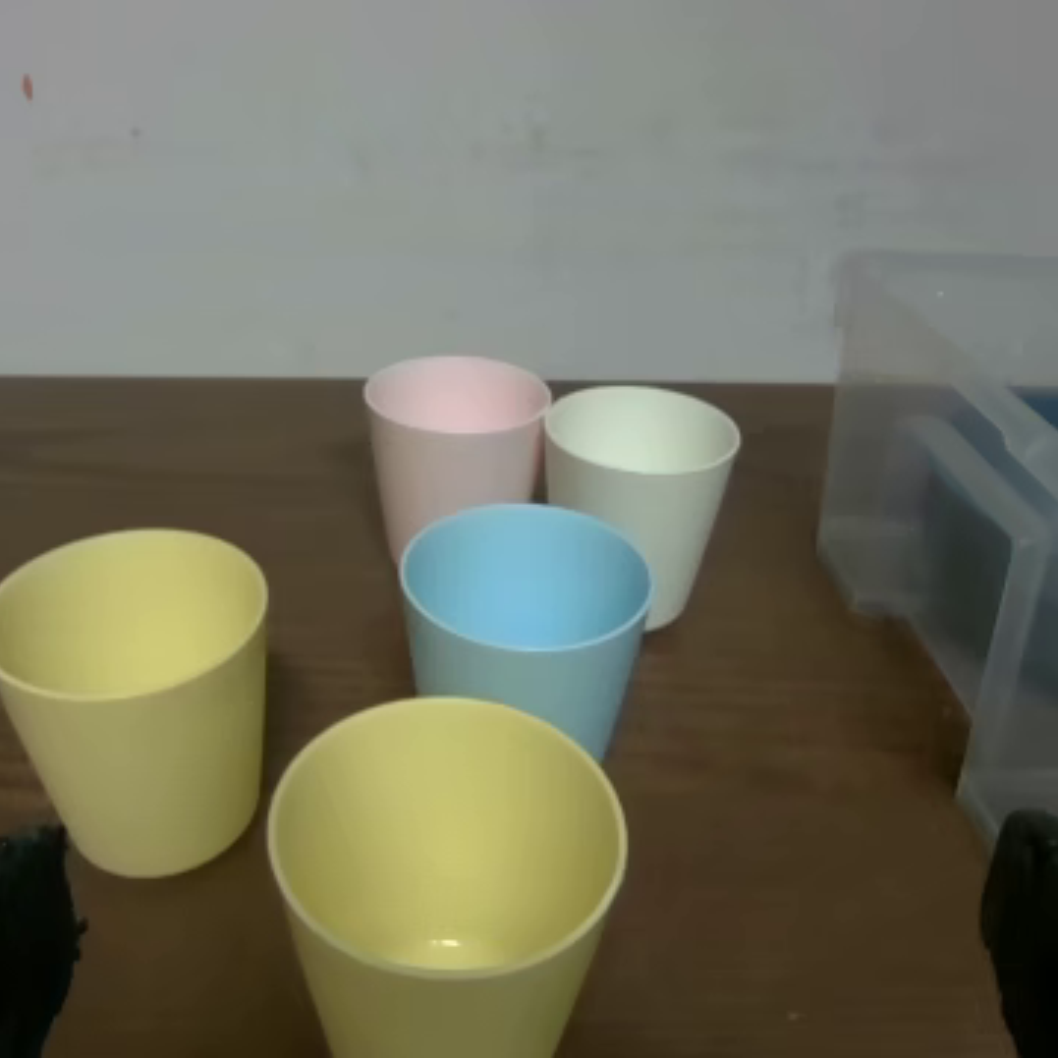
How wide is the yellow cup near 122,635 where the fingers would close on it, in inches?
about 2.6 in
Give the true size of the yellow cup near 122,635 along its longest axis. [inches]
about 3.9 in
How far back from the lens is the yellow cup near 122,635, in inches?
about 11.5 in
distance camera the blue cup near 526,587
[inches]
about 12.7 in
